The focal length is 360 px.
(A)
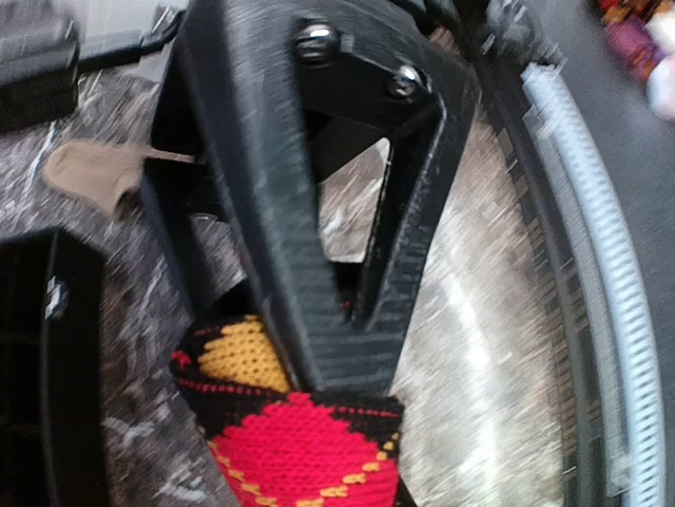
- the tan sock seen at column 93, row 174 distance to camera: 13.7 inches
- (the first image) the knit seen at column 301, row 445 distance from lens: 2.0 inches
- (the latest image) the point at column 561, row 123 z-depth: 13.1 inches
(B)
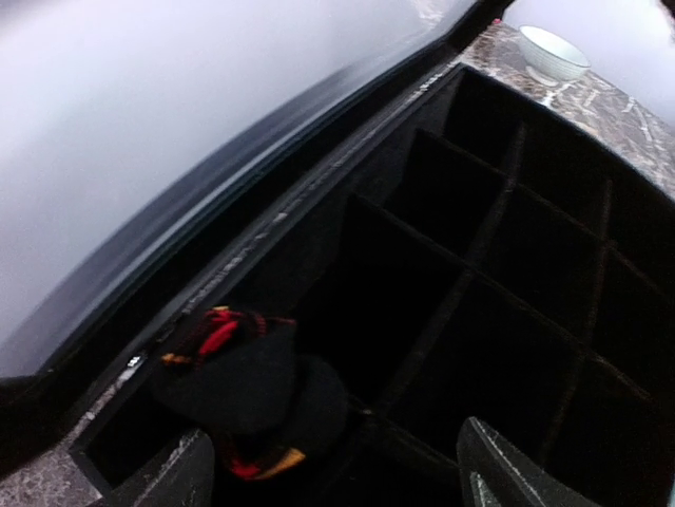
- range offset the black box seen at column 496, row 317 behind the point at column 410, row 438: 1.5 inches
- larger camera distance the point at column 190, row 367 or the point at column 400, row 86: the point at column 400, row 86
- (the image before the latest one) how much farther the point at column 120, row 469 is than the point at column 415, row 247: 7.2 inches
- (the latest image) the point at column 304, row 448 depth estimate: 4.5 inches
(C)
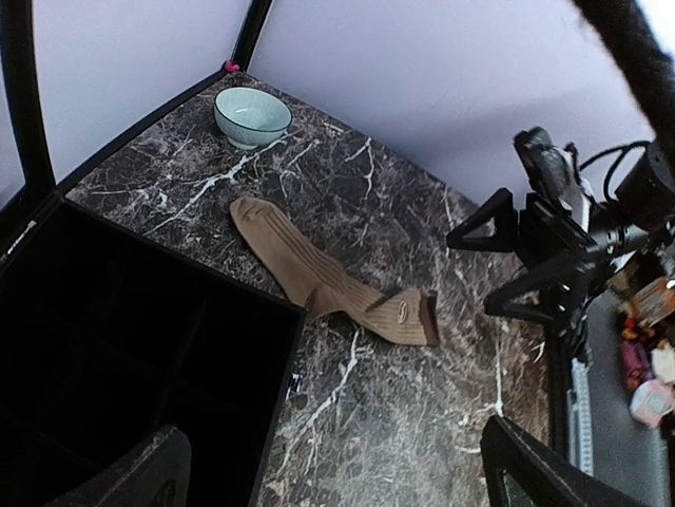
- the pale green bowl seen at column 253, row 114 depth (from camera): 19.7 inches
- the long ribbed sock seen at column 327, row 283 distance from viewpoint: 16.3 inches
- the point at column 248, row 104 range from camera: 19.6 inches
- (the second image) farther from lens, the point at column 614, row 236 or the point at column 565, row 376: the point at column 614, row 236
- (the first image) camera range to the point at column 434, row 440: 9.7 inches
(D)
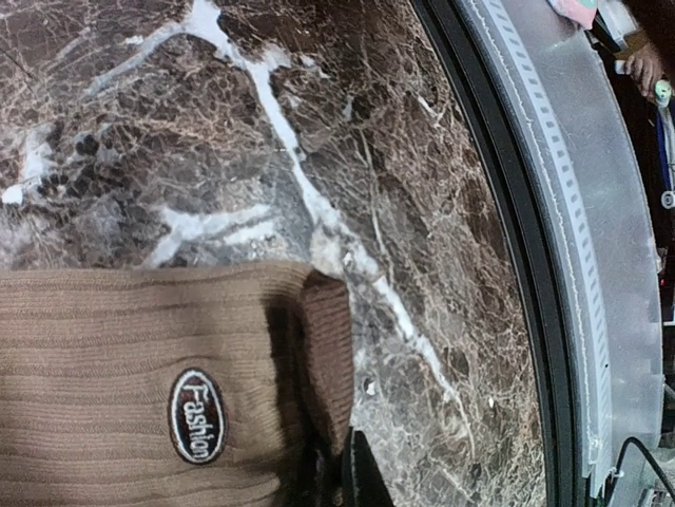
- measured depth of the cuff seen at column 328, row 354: 3.4 inches
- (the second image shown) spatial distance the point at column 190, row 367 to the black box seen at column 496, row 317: 5.6 inches
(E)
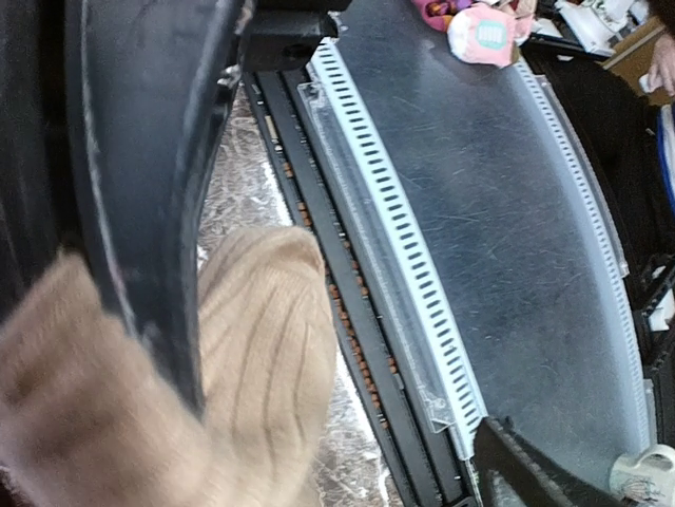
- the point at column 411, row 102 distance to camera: 16.4 inches
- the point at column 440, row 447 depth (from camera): 13.3 inches
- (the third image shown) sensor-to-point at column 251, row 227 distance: 16.3 inches
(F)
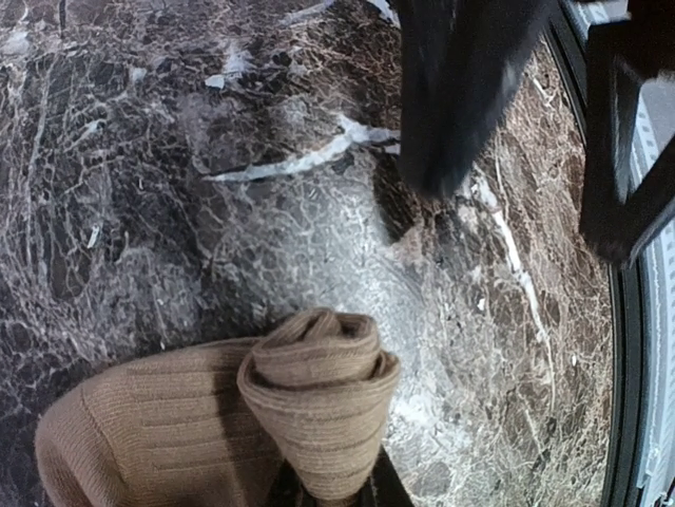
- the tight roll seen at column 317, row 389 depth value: 2.6 inches
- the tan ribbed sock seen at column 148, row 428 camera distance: 2.9 inches
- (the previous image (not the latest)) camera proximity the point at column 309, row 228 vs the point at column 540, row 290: the point at column 309, row 228
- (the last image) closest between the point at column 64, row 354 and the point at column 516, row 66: the point at column 516, row 66
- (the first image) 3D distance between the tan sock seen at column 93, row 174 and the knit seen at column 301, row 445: 16.4 inches
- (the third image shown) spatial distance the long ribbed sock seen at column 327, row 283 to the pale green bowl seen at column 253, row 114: 10.9 inches
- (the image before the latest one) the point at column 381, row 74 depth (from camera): 16.3 inches
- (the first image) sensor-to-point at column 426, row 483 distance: 9.3 inches
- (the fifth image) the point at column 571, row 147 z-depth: 19.8 inches
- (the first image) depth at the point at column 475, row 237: 11.8 inches
